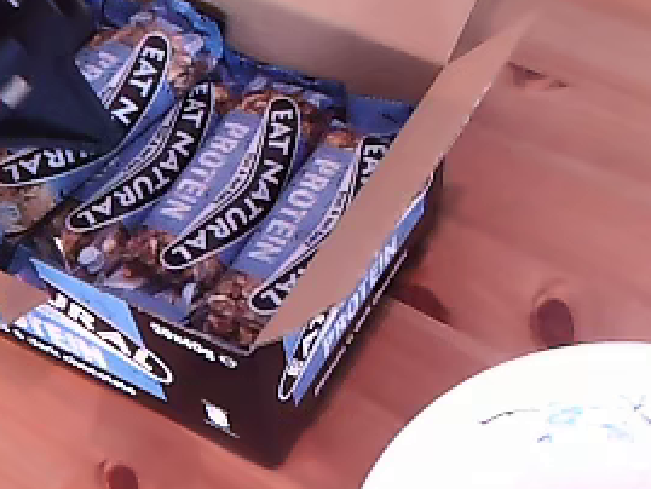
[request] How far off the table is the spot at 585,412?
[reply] 0.019 metres
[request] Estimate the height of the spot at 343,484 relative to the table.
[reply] 0.000 metres
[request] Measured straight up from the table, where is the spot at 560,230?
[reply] 0.000 metres
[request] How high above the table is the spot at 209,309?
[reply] 0.058 metres
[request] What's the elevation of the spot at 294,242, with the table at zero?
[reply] 0.063 metres
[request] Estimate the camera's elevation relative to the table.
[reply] 0.386 metres
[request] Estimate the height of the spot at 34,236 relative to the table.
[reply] 0.059 metres
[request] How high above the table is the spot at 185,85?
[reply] 0.068 metres
